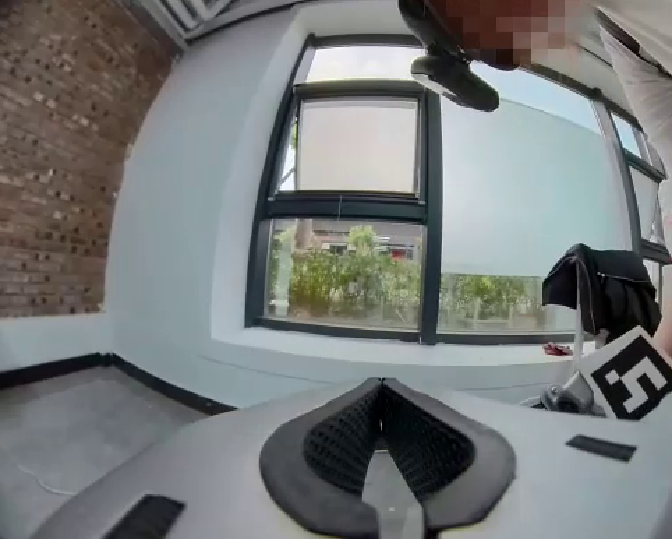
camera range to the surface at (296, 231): 1.172m
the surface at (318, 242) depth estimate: 1.138m
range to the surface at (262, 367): 0.749m
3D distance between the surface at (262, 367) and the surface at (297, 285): 0.493m
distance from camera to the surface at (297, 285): 1.148m
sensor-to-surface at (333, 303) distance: 1.094m
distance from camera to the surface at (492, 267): 0.912m
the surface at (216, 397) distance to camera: 0.789m
